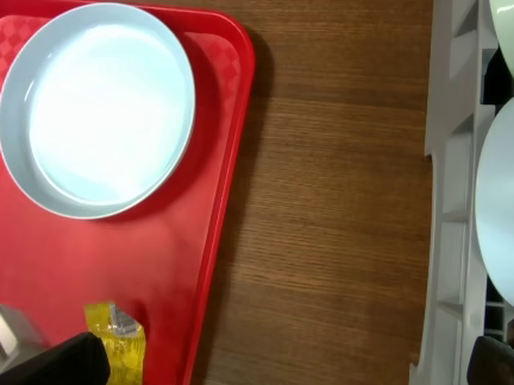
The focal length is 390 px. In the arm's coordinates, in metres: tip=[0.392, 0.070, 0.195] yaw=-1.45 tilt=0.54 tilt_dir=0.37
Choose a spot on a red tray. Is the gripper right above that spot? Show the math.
Red tray: at (45, 263)
Going straight down, the gripper lands at: (324, 283)
Gap right in the image ~ -0.245 m
Gap up in the image ~ 0.013 m
Image right, in the arm's axes = (cos(yaw), sin(yaw)) = (cos(-1.45), sin(-1.45)) = (0.121, -0.993)
Image up, in the arm's axes = (-sin(yaw), cos(yaw)) = (0.993, 0.121)
Move = gap right * image right + gap up * image up = -0.245 * (0.121, -0.993) + 0.013 * (0.993, 0.121) = (-0.017, 0.245) m
Target = tip + move = (0.392, 0.070) + (-0.017, 0.245) = (0.375, 0.315) m
Length of the move = sqrt((-0.017)**2 + 0.245**2) = 0.246 m
Lined up (within 0.02 m)? 0.246 >= 0.02, so no
